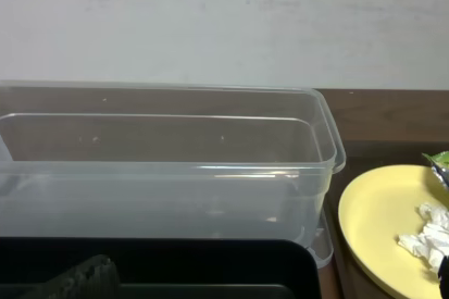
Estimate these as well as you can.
**Checking alignment with the plate seen at x=384, y=223: does the arm go left or right?**
The plate seen at x=384, y=223? right.

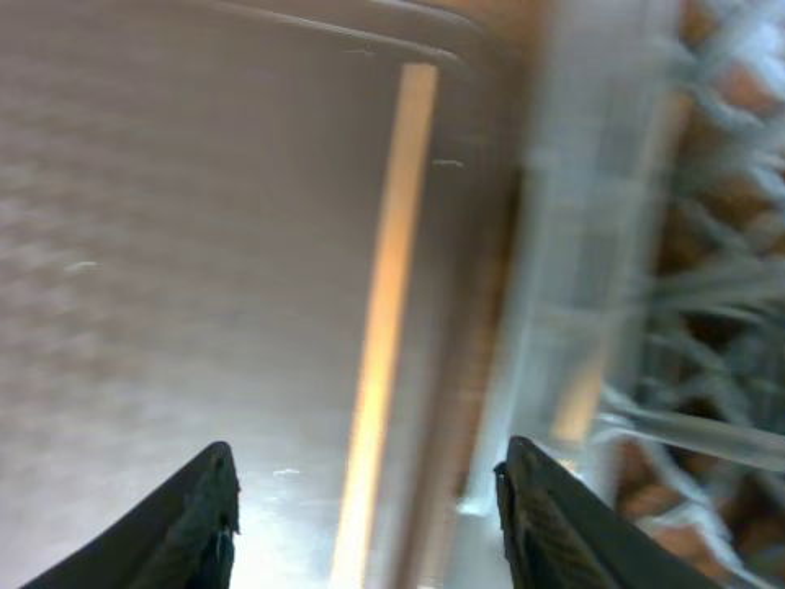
**Checking alignment with the chopstick seen at x=390, y=280: does the arm go left or right?**
The chopstick seen at x=390, y=280? right.

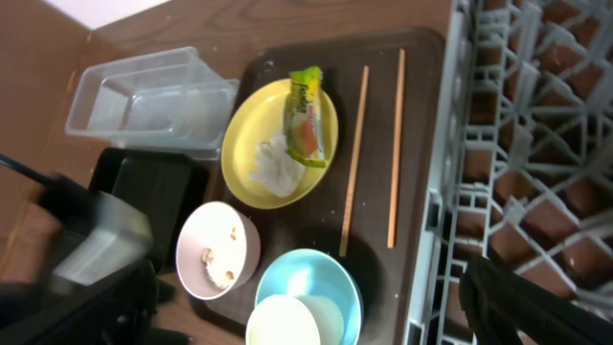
**Checking alignment with the dark brown serving tray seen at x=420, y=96: does the arm go left or right?**
The dark brown serving tray? right.

